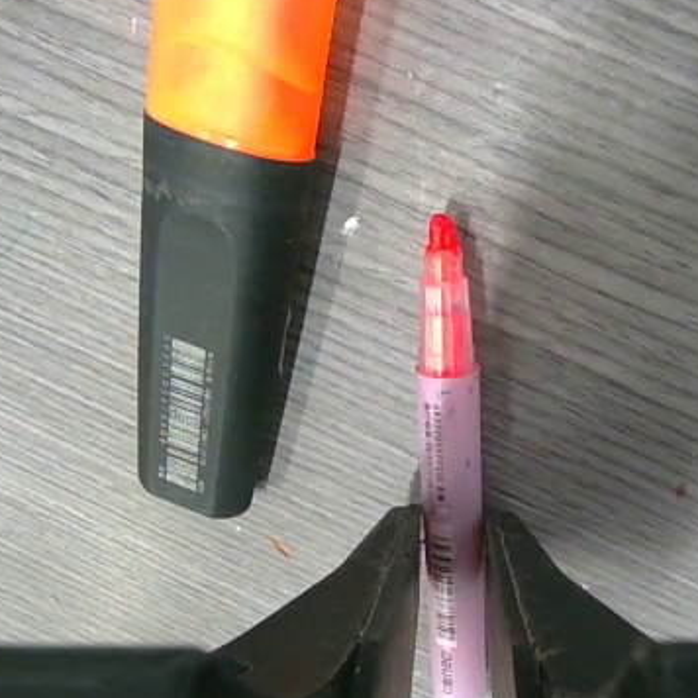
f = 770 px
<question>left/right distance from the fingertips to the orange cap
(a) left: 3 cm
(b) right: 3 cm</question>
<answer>a</answer>
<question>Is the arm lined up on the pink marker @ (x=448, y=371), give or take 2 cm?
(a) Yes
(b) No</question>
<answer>b</answer>
